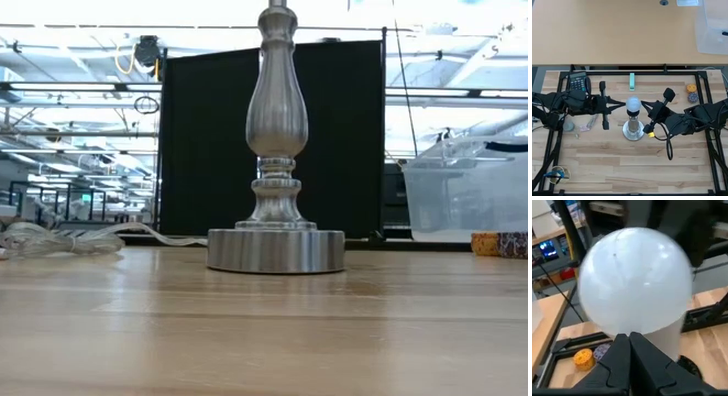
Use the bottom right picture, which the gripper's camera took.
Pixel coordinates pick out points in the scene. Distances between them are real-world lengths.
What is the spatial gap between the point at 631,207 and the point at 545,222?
2.20 m

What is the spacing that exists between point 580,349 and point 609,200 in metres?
0.63

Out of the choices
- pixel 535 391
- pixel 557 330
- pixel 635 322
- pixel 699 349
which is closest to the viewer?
pixel 535 391

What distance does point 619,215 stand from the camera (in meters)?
0.23

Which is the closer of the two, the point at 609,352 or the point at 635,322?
the point at 609,352

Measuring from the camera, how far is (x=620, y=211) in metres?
0.22

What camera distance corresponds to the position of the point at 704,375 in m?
0.58

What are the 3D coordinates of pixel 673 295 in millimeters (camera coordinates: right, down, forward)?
(22, -1, 122)

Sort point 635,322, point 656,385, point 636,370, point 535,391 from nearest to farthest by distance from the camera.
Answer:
point 535,391 → point 656,385 → point 636,370 → point 635,322

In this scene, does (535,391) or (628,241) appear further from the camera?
(628,241)

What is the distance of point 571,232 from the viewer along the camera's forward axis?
3.100ft

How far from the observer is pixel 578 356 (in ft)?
2.32

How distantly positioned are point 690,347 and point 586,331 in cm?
38.6

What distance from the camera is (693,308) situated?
0.80 meters

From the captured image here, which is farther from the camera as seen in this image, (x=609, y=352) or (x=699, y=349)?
(x=699, y=349)

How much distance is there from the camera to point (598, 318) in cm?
12.0

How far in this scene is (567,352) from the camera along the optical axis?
0.78 m

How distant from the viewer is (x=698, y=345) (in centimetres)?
67.0

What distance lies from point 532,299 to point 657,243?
913mm

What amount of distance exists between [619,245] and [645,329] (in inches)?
1.90

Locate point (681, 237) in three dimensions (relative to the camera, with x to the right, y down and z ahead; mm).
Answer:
(38, -46, 179)

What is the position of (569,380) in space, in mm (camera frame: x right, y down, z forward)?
(-185, 251, 677)

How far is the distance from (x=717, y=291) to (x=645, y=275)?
2.597 ft
